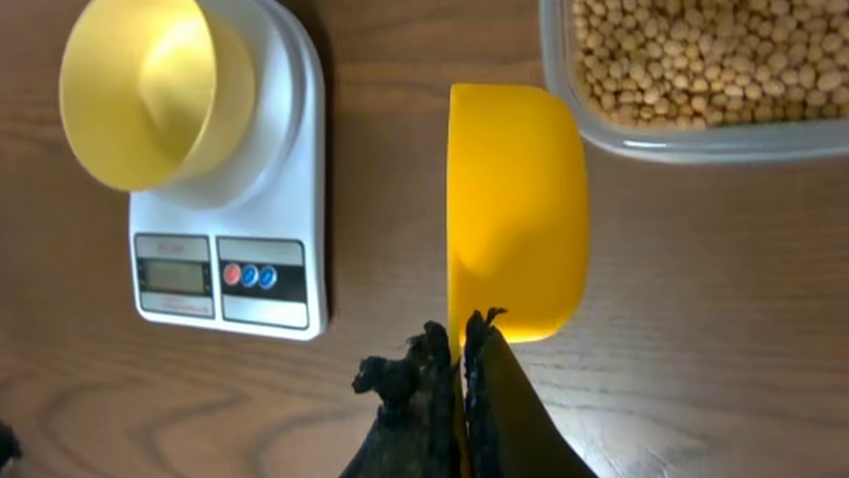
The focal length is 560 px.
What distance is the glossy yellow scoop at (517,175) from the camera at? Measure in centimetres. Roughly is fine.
11 cm
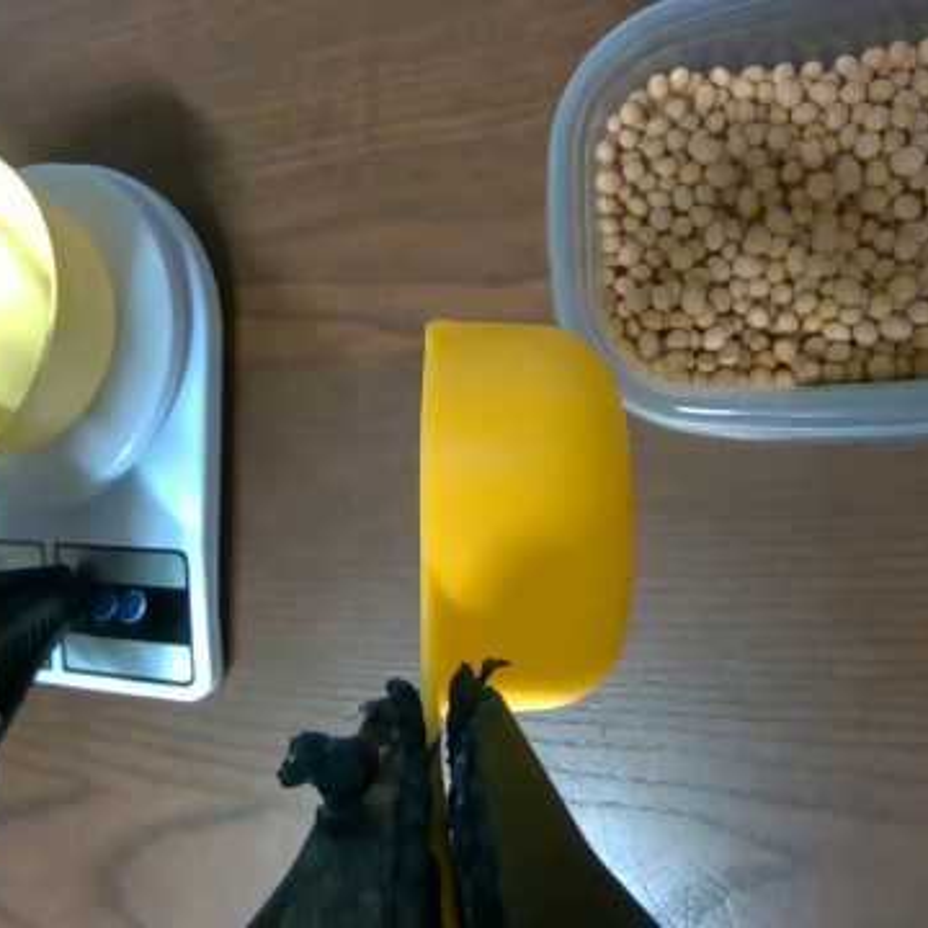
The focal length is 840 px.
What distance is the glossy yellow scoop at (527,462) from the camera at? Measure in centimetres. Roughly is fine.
11 cm
